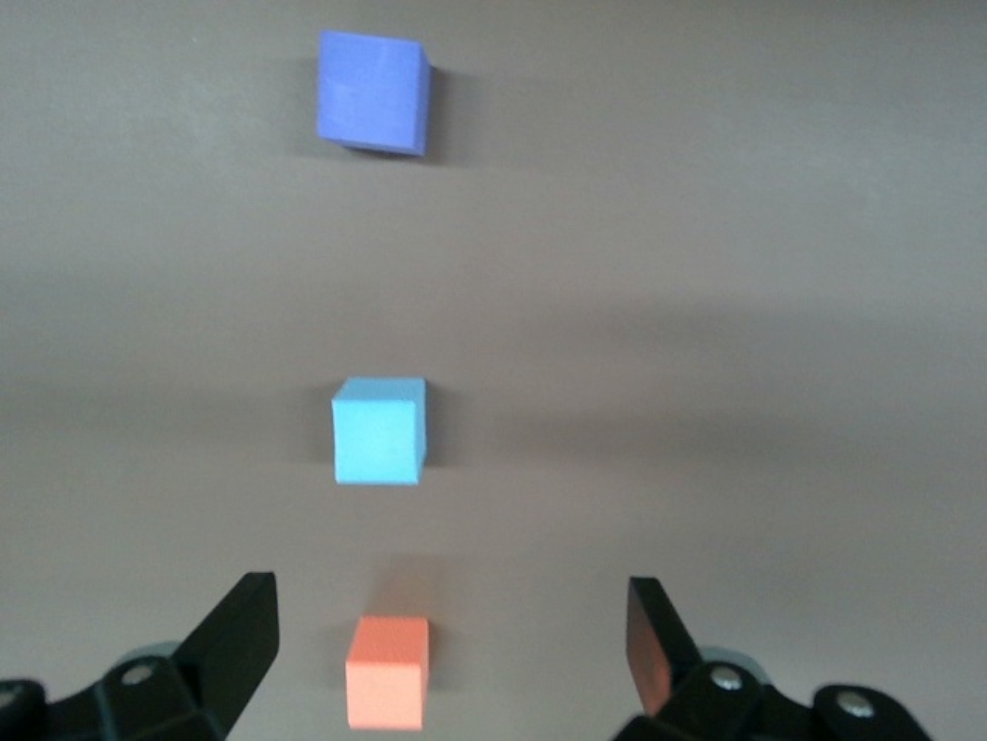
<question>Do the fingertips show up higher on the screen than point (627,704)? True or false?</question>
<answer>true</answer>
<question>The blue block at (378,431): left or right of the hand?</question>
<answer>left</answer>
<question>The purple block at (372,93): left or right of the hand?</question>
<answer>left</answer>
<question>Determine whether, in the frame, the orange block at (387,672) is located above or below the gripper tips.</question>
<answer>below</answer>
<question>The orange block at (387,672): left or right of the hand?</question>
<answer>left</answer>
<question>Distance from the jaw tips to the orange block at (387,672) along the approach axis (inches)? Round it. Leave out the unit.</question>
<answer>11</answer>
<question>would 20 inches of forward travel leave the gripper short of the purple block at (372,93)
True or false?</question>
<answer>false</answer>
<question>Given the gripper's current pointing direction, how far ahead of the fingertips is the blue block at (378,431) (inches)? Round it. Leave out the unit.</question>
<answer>10</answer>
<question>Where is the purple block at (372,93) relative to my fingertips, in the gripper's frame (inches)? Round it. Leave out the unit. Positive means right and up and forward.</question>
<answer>[-2, 8, 9]</answer>
